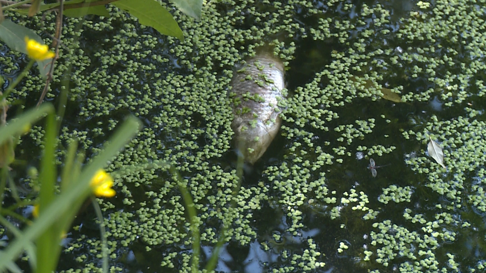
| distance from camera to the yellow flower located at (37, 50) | 397 mm |
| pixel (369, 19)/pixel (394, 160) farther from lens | pixel (369, 19) |
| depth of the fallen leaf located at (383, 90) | 735 mm |
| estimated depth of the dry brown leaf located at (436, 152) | 689 mm |
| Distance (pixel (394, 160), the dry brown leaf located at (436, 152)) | 45 mm |
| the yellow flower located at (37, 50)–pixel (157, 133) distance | 275 mm |
